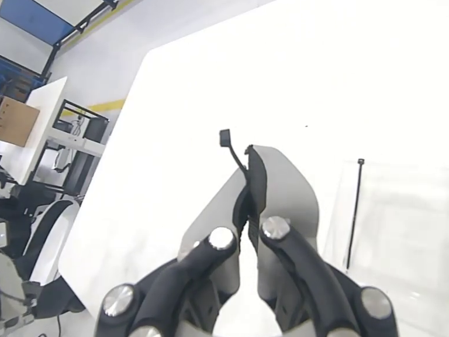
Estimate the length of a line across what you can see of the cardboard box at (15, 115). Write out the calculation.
Physical size ≈ 22.0 cm
Edges: (4, 141), (21, 102)
Size in pixels = √((21 - 4)² + (141 - 102)²) = 43 px
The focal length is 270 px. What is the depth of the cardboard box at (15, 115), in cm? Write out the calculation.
Depth = focal length × physical size / size in pixels = 270 × 22.0 / 43 = 138.1 cm
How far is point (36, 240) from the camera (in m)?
1.667
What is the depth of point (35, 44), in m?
4.219
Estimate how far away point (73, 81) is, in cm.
341.0
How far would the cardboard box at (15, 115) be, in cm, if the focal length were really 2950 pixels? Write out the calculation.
Depth = focal length × physical size / size in pixels = 2950 × 22.0 / 43 = 1509.3 cm
